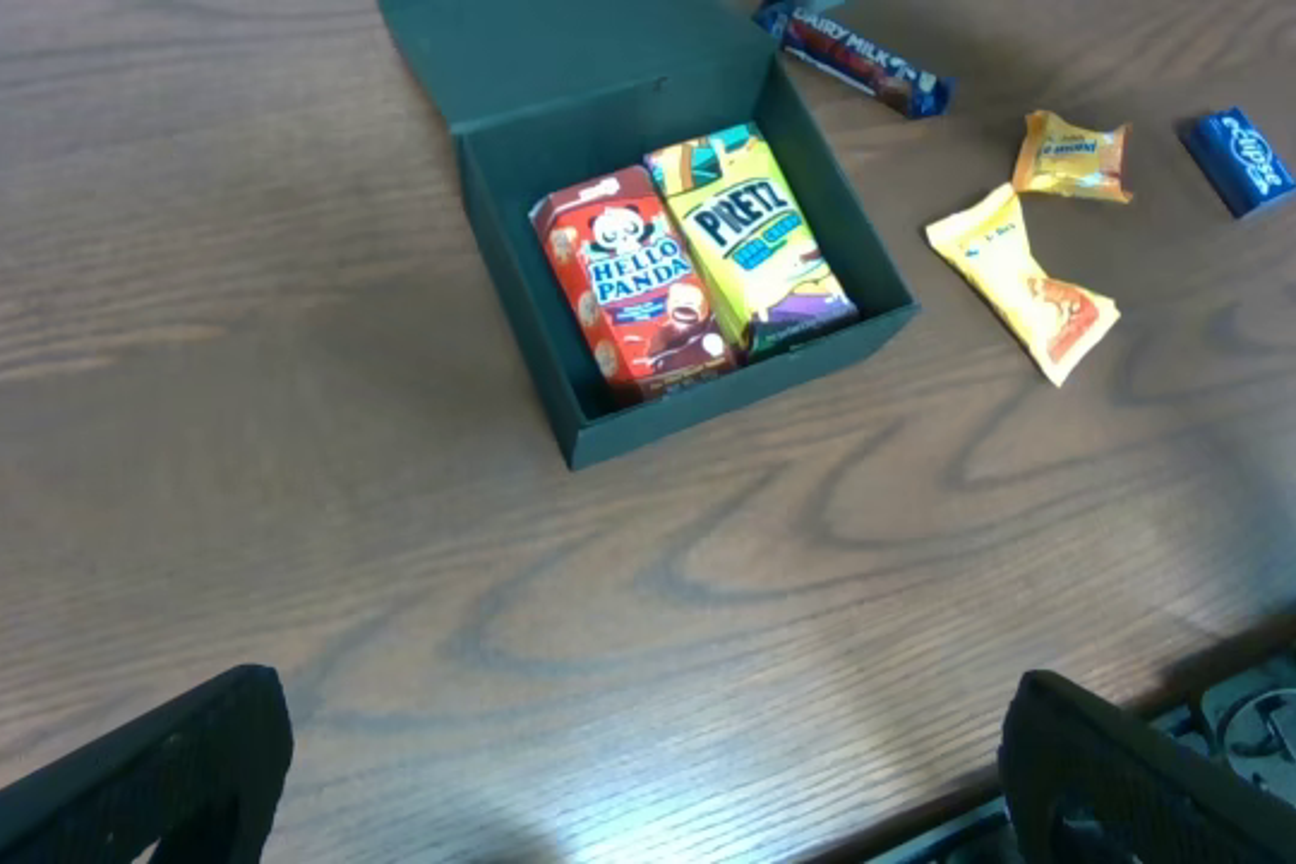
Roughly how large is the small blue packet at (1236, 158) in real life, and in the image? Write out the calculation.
Physical size ≈ 7.6 cm
Edge pixels: (1206, 116), (1268, 202)
Apparent size = √((1268 − 1206)² + (202 − 116)²) = 106 px
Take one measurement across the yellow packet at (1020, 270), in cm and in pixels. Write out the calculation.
Physical size ≈ 11.9 cm
Edge pixels: (968, 211), (1090, 350)
Apparent size = √((1090 − 968)² + (350 − 211)²) = 185 px
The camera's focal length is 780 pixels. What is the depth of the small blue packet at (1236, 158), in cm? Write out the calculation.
Distance = focal length × physical size / apparent size = 780 × 7.6 / 106 = 55.9 cm
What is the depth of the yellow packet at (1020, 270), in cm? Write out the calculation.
Distance = focal length × physical size / apparent size = 780 × 11.9 / 185 = 50.2 cm
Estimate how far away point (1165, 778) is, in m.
0.07
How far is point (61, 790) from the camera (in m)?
0.06
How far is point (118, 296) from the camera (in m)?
0.45
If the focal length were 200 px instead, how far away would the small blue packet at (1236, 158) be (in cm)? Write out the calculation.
Distance = focal length × physical size / apparent size = 200 × 7.6 / 106 = 14.3 cm
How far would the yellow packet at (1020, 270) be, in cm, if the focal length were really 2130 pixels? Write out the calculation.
Distance = focal length × physical size / apparent size = 2130 × 11.9 / 185 = 137.0 cm
